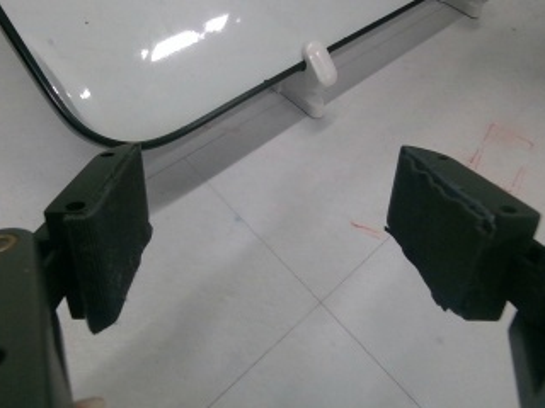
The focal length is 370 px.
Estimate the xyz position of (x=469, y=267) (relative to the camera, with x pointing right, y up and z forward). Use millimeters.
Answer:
(42, -14, 82)

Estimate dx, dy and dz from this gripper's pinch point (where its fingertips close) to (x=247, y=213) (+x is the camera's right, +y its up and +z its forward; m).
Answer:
(-0.009, -0.009, 0.059)

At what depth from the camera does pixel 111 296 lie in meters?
0.081

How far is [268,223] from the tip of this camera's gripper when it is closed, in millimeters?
59

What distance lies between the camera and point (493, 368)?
145mm

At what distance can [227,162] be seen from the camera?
18.1 centimetres

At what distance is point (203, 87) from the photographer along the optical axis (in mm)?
151

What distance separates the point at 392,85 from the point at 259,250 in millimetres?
140

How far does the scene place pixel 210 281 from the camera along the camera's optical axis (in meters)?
0.147

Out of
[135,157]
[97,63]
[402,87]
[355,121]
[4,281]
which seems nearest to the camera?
[4,281]

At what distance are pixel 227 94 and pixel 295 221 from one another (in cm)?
6.3

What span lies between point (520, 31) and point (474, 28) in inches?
1.42

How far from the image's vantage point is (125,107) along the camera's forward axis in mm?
135

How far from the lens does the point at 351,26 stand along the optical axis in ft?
0.641

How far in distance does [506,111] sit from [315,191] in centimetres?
13.9

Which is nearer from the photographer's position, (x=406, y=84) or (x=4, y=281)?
(x=4, y=281)

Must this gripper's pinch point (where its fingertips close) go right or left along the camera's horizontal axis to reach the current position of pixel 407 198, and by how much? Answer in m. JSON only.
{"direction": "right", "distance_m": 0.039}

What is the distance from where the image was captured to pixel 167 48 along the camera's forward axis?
14.3cm

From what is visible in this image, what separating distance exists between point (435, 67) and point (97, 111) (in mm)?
210

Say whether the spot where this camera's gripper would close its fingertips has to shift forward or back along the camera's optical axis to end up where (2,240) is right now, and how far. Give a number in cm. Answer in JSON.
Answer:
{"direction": "back", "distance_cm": 3.8}

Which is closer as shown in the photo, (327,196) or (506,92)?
(327,196)

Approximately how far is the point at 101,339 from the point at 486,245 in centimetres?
12.4

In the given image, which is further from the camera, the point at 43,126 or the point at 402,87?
the point at 402,87

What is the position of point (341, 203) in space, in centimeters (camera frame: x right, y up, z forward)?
(3.2, 0.0, 17.7)

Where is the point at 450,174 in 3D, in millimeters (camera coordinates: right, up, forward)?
(42, 7, 91)

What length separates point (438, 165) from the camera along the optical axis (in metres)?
0.096

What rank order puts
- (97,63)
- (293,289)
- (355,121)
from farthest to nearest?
(355,121), (293,289), (97,63)
